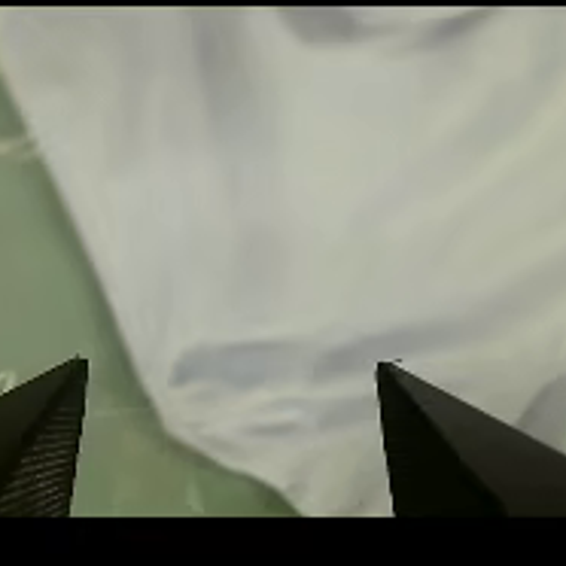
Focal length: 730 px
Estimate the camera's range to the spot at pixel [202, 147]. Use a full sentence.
The spot at pixel [202, 147] appears at a camera distance of 20.3 centimeters.

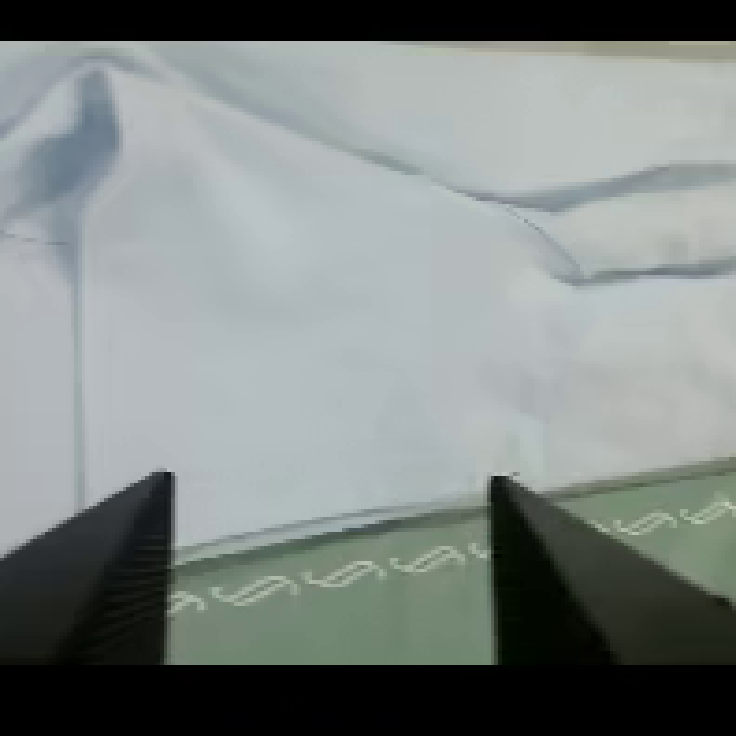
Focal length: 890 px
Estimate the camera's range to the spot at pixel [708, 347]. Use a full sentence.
The spot at pixel [708, 347] appears at a camera distance of 39.2 centimeters.

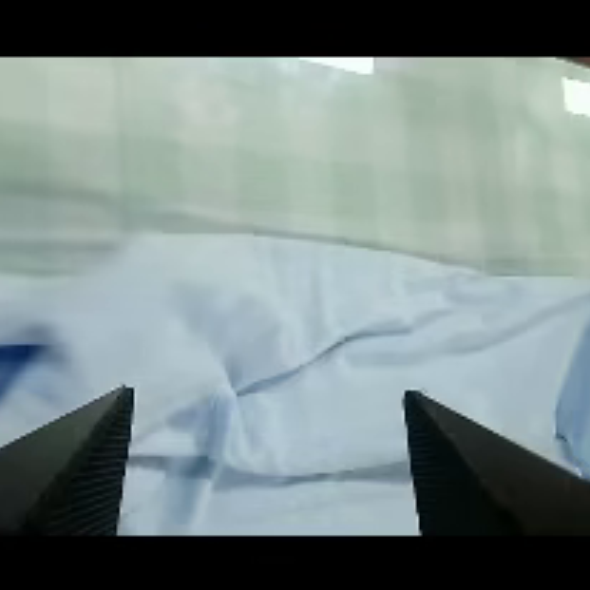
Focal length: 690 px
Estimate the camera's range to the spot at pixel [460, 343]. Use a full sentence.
The spot at pixel [460, 343] appears at a camera distance of 51.3 centimeters.

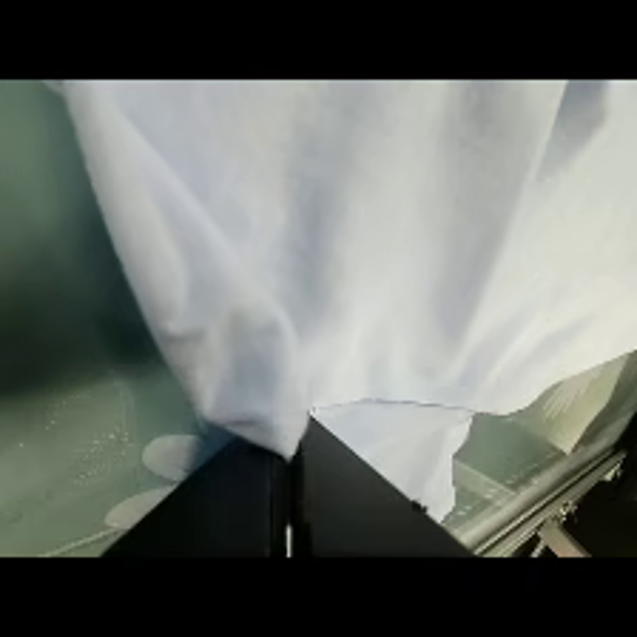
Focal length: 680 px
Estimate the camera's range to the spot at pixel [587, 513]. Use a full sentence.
The spot at pixel [587, 513] appears at a camera distance of 64.9 centimeters.

